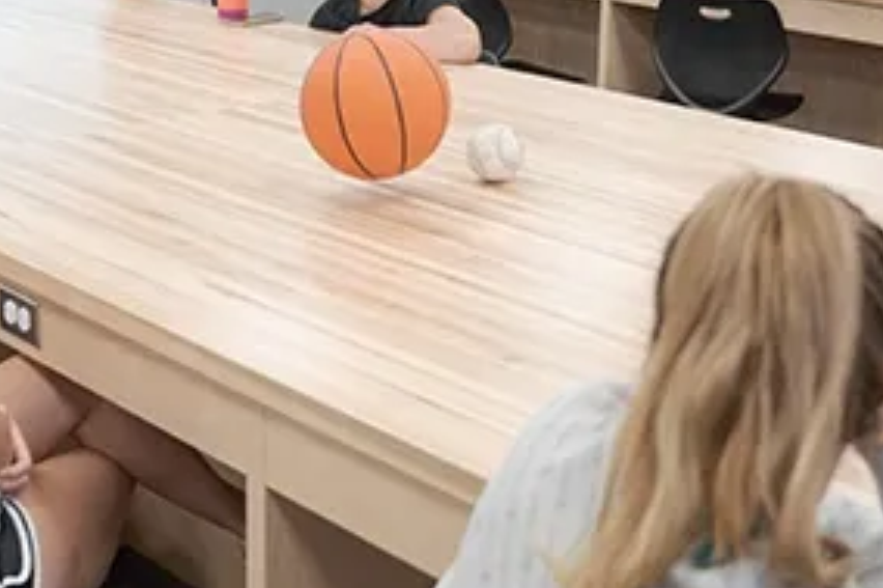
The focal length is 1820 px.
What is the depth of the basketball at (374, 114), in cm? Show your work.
Endpoints: (373, 27), (373, 182)
Real span ~ 22.1 cm
Span in pixels = 182 - 27 = 155 px
Depth = focal length * real span / span in pixels = 1820 * 22.1 / 155 = 259.5 cm
